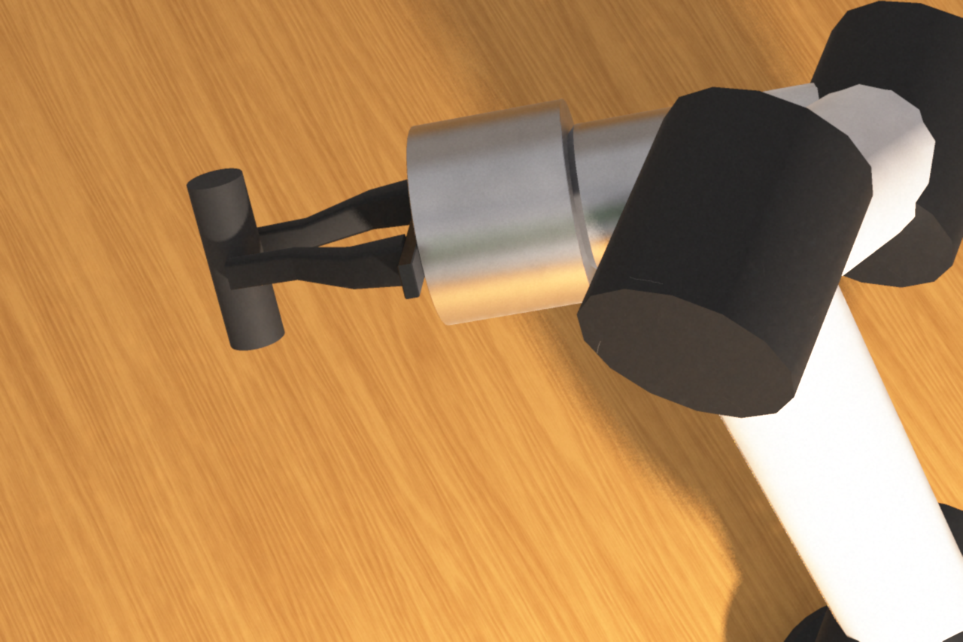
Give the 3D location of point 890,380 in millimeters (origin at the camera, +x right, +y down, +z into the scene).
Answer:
(214, 31, 1200)

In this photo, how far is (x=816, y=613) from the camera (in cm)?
110.8

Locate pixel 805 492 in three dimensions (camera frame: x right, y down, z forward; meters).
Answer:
(0.121, 0.064, 0.854)

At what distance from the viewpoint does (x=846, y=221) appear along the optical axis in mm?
771

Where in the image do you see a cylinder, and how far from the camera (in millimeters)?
[232, 240], 935 millimeters

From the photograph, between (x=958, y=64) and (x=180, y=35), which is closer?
(x=958, y=64)

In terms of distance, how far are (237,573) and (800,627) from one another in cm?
28.0

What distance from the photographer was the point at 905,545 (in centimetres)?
89.6

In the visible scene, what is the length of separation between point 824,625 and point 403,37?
1.510ft

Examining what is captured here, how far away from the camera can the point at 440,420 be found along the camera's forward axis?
118.5 centimetres

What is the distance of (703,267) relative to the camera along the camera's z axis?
739mm

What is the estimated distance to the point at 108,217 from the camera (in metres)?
1.235

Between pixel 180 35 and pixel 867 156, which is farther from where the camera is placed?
pixel 180 35

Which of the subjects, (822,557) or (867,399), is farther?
(822,557)

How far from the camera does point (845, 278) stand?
1.226 meters

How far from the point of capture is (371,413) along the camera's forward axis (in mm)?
1186

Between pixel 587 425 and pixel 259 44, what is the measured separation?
0.294 m
